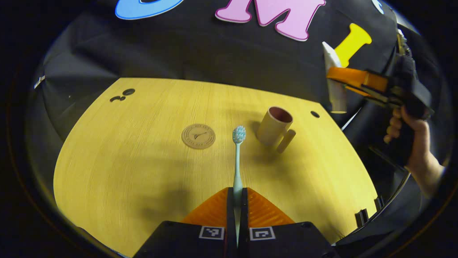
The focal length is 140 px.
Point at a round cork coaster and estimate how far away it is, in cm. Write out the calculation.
Position in the image: (198, 136)
Edges: (181, 136), (215, 136)
Size in the image = 215 − 181 = 34 px
Real size ≈ 9.4 cm
Distance from the camera = focal length × real size ÷ size in the image = 140 × 9.4 ÷ 34 = 38.7 cm
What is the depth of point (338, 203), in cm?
29.2
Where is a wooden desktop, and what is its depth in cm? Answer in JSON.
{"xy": [133, 164], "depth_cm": 24.8}
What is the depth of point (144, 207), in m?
0.187
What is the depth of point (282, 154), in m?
0.413
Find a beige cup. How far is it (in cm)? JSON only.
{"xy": [273, 127], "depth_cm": 37.5}
